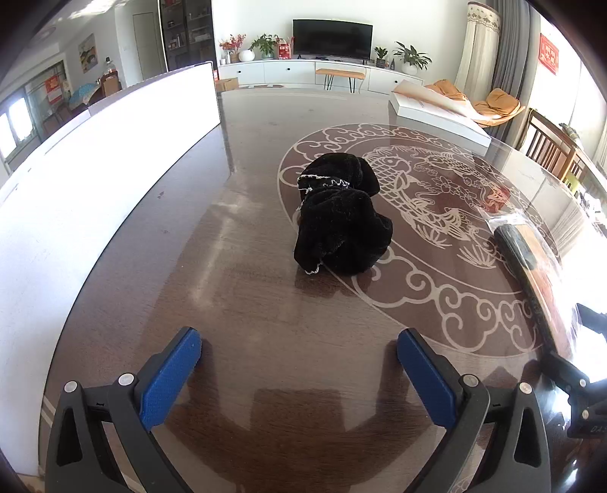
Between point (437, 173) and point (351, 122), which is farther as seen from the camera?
point (351, 122)

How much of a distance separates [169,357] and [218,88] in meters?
2.95

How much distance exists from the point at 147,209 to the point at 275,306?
0.16 m

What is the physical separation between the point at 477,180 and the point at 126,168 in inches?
15.27

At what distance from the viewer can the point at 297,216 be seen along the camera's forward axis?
168 millimetres

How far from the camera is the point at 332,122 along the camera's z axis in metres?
0.28

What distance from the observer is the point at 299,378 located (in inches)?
4.12

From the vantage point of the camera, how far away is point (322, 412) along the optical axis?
0.09 meters

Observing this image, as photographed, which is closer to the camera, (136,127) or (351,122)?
(136,127)

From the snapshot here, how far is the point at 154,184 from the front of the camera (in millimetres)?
203

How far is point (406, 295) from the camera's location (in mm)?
130

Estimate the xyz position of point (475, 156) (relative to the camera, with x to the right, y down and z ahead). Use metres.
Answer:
(0.287, -0.172, 0.266)

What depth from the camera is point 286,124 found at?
27.8 centimetres

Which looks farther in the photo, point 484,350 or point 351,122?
point 351,122

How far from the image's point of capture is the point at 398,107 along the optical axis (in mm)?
325

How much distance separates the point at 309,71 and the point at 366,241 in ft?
9.33

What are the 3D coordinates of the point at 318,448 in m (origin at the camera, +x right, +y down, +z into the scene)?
(0.010, 0.086, 0.083)

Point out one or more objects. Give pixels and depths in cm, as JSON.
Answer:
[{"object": "white board", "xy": [113, 159], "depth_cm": 13.7}]
